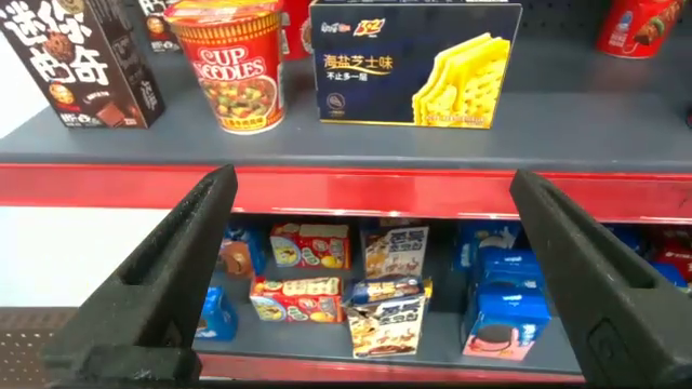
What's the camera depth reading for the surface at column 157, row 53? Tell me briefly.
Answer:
From the lens, the surface at column 157, row 53 is about 19.0 in away.
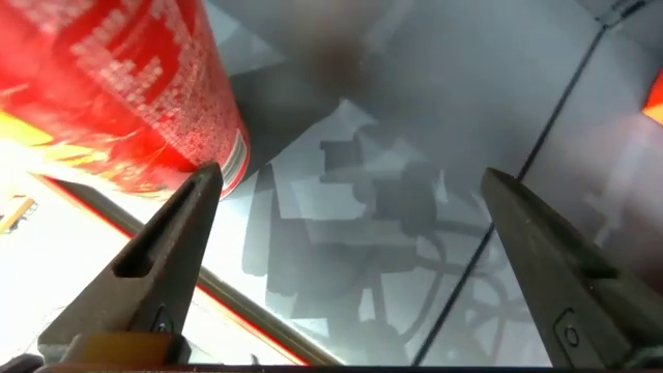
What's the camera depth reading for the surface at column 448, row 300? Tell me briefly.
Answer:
From the lens, the surface at column 448, row 300 is about 8.1 in away.
